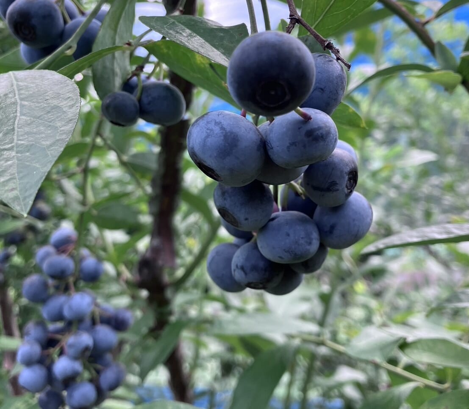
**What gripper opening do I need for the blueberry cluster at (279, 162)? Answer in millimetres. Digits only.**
35

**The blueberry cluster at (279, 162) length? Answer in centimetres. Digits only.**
5.6

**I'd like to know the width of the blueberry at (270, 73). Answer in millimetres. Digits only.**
16

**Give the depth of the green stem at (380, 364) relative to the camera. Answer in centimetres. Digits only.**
23.9

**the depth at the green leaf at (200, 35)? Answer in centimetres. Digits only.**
13.9

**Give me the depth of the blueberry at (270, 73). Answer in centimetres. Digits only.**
11.8

